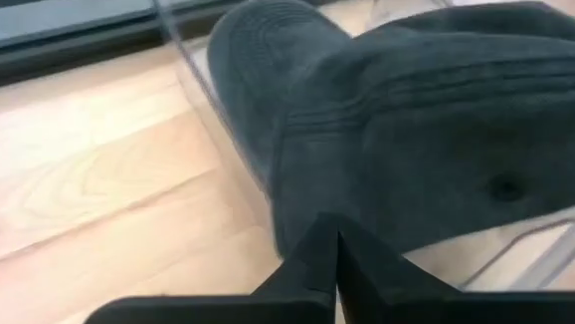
Say the depth of the point at (513, 168).
[A] 92cm
[B] 21cm
[C] 10cm
[D] 44cm
C
what is distance of the point at (123, 82) to the camera
[A] 38cm
[B] 24cm
B
Would you say the point at (417, 274) is behind the point at (70, 158), depth-wise, from the camera's view?
[A] No
[B] Yes
A
Range to the point at (171, 98)?
[A] 24cm
[B] 15cm
A
So how far away from us is the point at (95, 289) in this picture?
[A] 30cm
[B] 48cm
[C] 18cm
[D] 78cm
C
How far away from the viewer does the point at (114, 254) sit?
[A] 19cm
[B] 41cm
[C] 28cm
A
